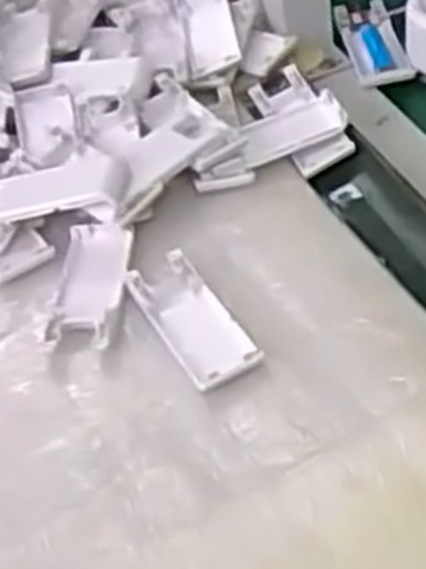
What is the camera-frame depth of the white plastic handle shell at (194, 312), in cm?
60.1
